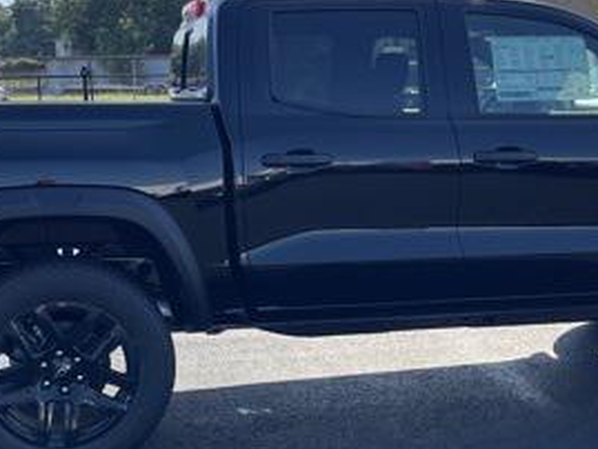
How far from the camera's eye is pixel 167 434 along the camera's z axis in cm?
480

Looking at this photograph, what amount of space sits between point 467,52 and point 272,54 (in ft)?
2.82

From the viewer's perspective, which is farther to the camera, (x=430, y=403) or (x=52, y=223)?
(x=430, y=403)

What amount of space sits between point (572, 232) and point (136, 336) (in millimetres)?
1941

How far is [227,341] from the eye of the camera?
256 inches

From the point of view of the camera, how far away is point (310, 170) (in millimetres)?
4266

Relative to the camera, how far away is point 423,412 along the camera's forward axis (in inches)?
199

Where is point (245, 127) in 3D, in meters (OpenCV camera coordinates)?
(-0.22, -0.40, 4.27)

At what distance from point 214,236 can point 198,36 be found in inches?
45.3

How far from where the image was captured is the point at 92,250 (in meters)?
4.42

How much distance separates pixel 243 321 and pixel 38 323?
839mm

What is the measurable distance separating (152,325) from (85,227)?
18.8 inches

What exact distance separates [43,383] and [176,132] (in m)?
1.16

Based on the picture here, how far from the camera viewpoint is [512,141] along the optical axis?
4.45m

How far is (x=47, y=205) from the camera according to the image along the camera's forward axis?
13.2 ft

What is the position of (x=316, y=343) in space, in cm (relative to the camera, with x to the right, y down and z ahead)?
(11, 73, 639)

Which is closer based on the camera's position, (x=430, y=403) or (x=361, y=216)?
(x=361, y=216)

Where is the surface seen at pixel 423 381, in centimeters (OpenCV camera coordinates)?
(67, 84, 555)

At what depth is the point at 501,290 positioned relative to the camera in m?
4.56

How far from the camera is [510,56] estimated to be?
462 cm
